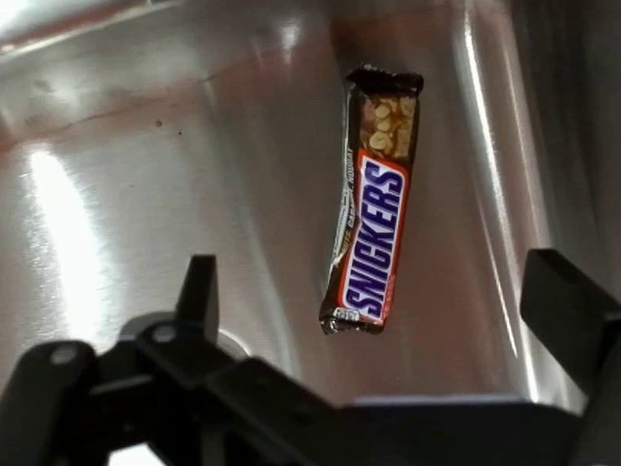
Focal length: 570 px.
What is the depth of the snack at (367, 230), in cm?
27.8
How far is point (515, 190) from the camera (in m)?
0.28
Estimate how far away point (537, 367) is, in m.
0.29
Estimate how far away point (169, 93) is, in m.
0.27
